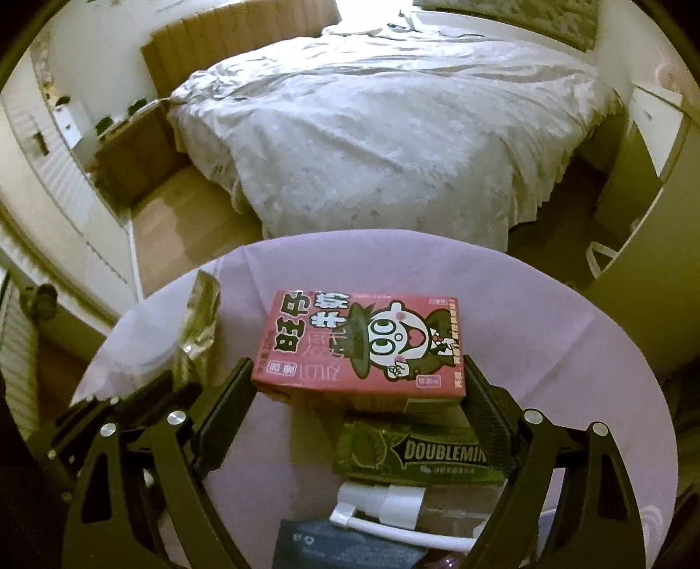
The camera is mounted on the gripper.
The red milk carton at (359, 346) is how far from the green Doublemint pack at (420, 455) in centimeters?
5.9 centimetres.
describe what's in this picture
A black two-jaw gripper is around a red drink carton on a round cloth-covered table with other small items, with a bed behind it.
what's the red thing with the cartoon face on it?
It's a carton of milk with Chinese lettering.
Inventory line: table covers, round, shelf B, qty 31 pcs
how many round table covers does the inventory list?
31 pcs
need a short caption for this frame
Gripper at a bedroom table
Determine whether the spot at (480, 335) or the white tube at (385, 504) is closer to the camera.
The white tube at (385, 504).
